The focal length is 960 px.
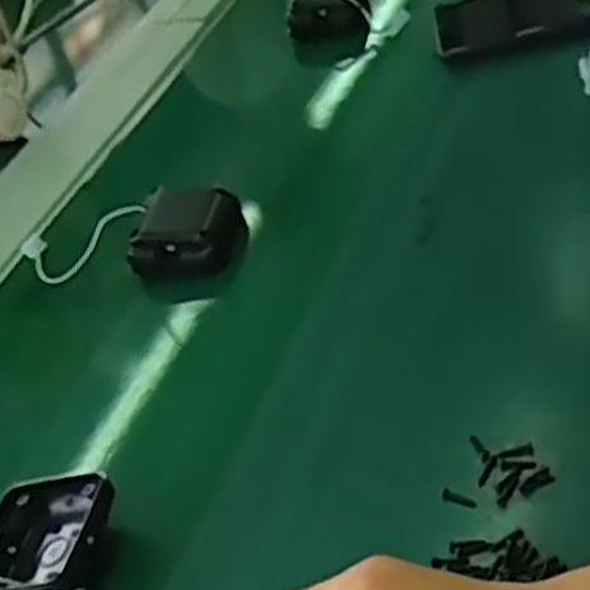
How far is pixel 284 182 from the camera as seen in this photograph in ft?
4.582

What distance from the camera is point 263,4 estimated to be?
112.1cm

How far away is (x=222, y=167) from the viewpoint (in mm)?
1390

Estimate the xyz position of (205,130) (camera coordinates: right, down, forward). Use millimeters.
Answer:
(-122, -226, 1338)

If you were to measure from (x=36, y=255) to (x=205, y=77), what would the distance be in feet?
2.094

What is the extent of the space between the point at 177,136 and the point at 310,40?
1.713 ft

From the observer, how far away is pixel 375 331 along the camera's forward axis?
0.961 metres

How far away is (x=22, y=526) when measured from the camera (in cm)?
50.7

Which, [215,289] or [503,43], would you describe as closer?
[215,289]

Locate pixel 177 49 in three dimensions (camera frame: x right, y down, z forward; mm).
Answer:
(-116, -244, 973)

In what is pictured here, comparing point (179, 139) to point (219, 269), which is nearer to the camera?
point (219, 269)

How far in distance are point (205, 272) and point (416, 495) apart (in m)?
0.493

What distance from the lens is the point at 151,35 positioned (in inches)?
38.54

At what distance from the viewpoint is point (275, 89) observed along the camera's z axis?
125.1cm

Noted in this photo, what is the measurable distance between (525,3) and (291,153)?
1.979 feet

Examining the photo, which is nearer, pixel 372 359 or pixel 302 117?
pixel 372 359

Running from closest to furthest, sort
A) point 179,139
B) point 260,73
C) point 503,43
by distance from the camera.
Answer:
point 503,43
point 260,73
point 179,139

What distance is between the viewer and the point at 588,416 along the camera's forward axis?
0.949 meters

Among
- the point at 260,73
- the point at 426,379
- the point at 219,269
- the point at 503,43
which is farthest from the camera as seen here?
the point at 260,73

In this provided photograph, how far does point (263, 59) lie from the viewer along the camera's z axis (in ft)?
3.951

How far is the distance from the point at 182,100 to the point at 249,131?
0.100 meters

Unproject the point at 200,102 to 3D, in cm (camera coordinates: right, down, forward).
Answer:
(-12.5, -25.5, 129.4)

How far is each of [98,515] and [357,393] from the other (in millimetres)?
540
